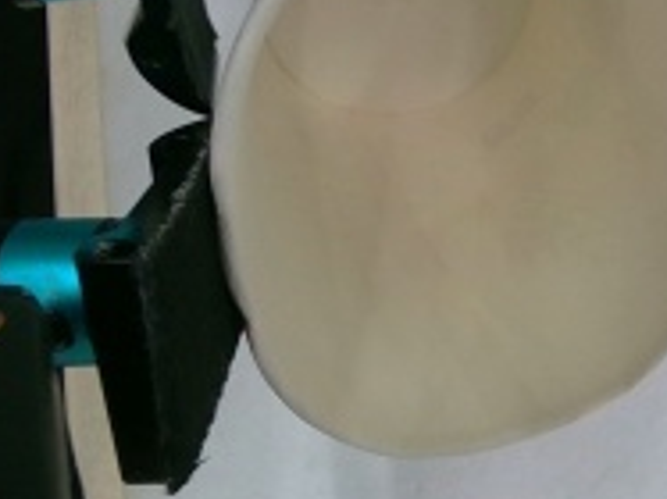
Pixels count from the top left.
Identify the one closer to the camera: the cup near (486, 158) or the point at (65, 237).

The point at (65, 237).

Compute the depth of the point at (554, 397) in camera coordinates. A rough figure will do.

10cm.

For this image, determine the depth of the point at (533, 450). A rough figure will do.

18cm.

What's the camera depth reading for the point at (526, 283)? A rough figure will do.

12cm.

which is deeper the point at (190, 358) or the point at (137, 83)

The point at (137, 83).

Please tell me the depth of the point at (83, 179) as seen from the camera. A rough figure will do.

19cm.

